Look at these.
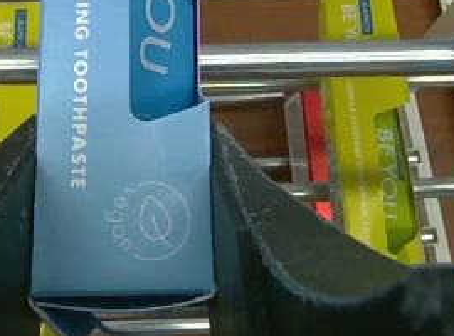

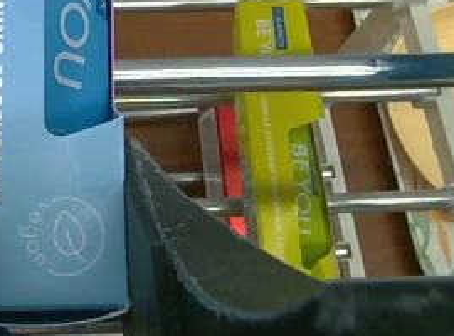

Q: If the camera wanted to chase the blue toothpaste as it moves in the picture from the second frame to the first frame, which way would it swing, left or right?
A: right
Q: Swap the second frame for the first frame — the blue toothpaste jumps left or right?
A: right
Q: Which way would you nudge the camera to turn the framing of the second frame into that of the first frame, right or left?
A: left
